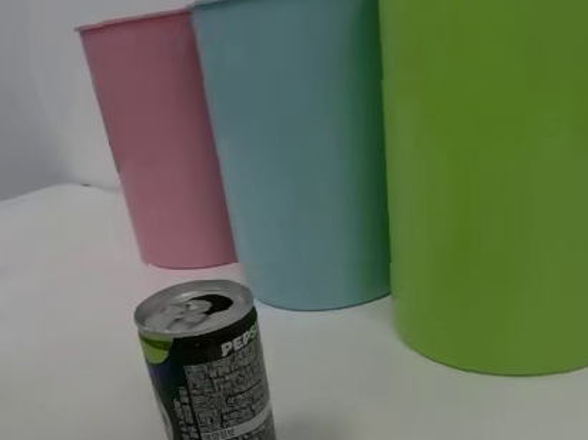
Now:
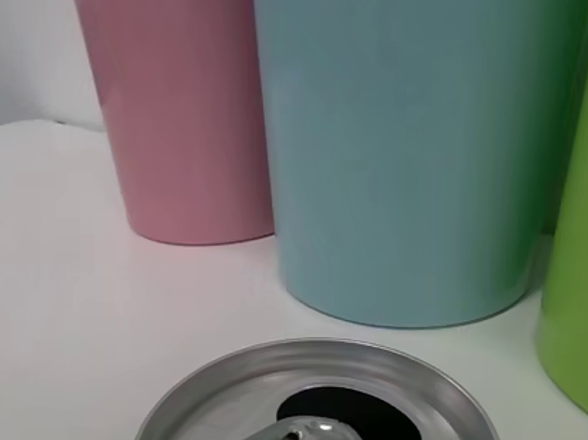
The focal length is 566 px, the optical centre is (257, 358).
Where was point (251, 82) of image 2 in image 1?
[215, 156]
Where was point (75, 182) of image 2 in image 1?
[99, 229]
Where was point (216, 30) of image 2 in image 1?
[191, 126]
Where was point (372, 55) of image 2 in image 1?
[270, 143]
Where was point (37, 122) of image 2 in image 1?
[68, 186]
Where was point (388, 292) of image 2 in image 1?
[301, 283]
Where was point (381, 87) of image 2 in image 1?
[277, 161]
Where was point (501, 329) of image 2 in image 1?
[377, 304]
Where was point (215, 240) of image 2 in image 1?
[199, 263]
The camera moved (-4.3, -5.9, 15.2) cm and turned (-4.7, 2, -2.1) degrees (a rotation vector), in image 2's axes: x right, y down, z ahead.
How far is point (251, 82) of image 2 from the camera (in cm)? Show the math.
In image 1: (215, 156)
Lens distortion: small
Without the rotation = (215, 156) rotated by (4.7, -2, 2.1) degrees = (202, 99)
Parallax in x = 202 - 251 = -49 px
Pixels from centre = 202 - 257 = -55 px
Depth = (focal length * move right - pixels from centre * move ahead) / parallax = (566 * (-4.3) - (-55) * 15.2) / (-49) = (-2433.8 - (-836)) / (-49) = -1597.8 / (-49) = 32.6 cm
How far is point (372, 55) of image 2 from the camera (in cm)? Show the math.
In image 1: (270, 143)
Lens distortion: small
Without the rotation = (270, 143) rotated by (4.7, -2, 2.1) degrees = (259, 88)
Parallax in x = 259 - 372 = -113 px
Pixels from centre = 259 - 257 = 2 px
Depth = (focal length * move right - pixels from centre * move ahead) / parallax = (566 * (-4.3) - 2 * 15.2) / (-113) = (-2433.8 - 30.4) / (-113) = -2464.2 / (-113) = 21.8 cm
